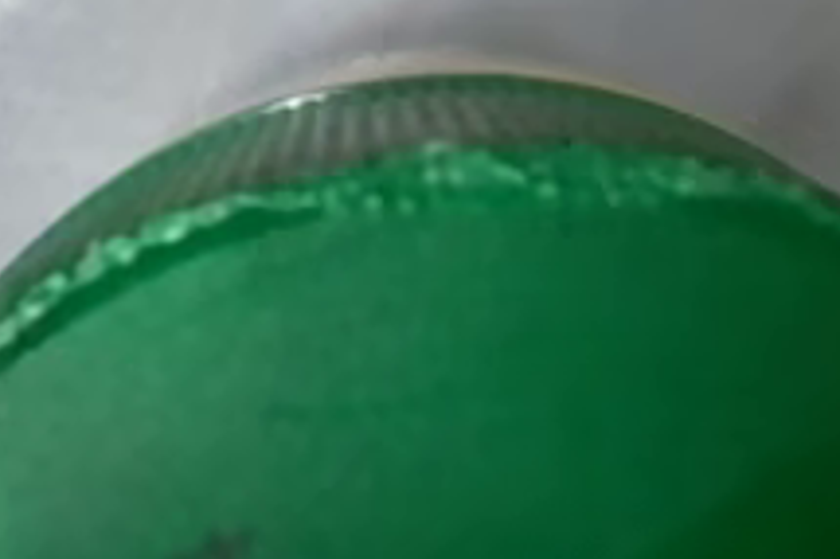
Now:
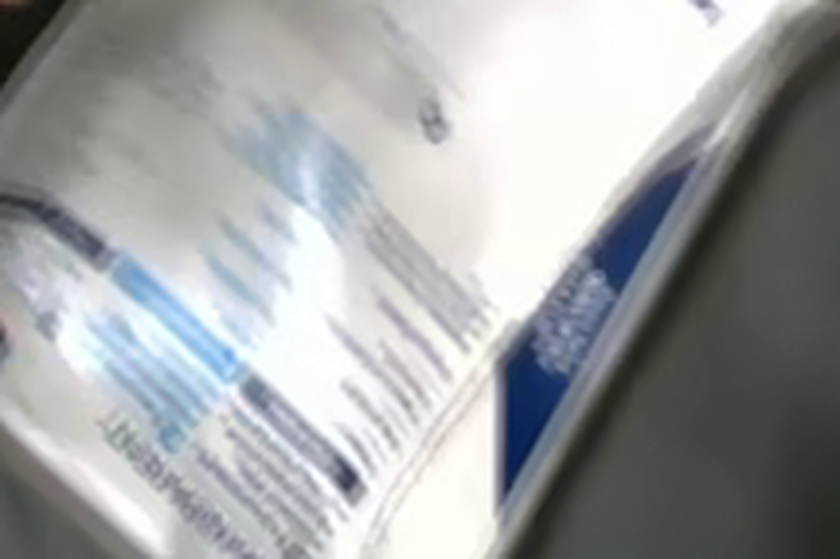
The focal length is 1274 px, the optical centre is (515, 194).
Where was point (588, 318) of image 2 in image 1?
out of view
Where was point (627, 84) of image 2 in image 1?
out of view
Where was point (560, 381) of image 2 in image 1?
out of view
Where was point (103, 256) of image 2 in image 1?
out of view
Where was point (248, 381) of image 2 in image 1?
out of view
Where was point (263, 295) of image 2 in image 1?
out of view
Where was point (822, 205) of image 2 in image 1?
out of view
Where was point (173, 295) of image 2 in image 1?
out of view
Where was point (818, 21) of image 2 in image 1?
out of view
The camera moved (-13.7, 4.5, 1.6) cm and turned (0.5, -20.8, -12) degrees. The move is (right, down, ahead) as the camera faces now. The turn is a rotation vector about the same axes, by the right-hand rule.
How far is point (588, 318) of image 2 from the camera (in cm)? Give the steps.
In image 1: out of view, so can't triangulate
Estimated depth ≈ 13.8 cm
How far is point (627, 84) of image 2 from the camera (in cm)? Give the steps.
In image 1: out of view, so can't triangulate
Estimated depth ≈ 13.4 cm
